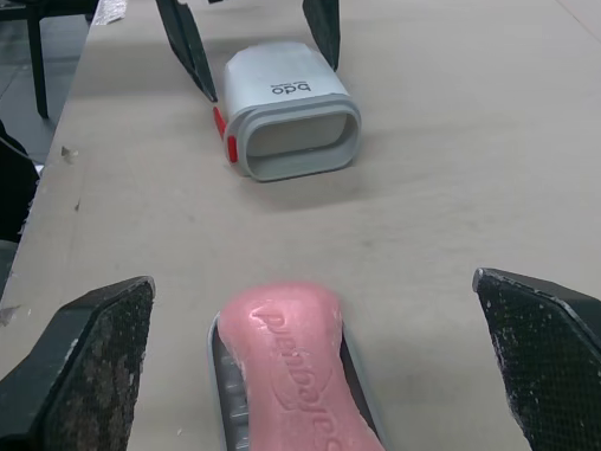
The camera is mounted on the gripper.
Give the 3D distance separating the grey ribbed tray at pixel <227, 398> and the spot at pixel <560, 319>.
A: 0.134 metres B: 0.210 metres
Answer: A
depth from camera for the spot at pixel <107, 394>
A: 0.151 metres B: 0.070 metres C: 0.015 metres D: 0.033 metres
Answer: B
Distance from the spot at pixel <72, 391> to the spot at pixel <223, 204>?
A: 0.268 metres B: 0.190 metres C: 0.135 metres D: 0.096 metres
Answer: B
hey which is further back, the spot at pixel <560, 319> or the grey ribbed tray at pixel <227, 398>
A: the grey ribbed tray at pixel <227, 398> B: the spot at pixel <560, 319>
Answer: A
Check: the spot at pixel <72, 391> nearer than 0.094 metres to camera?
A: Yes B: No
Answer: A
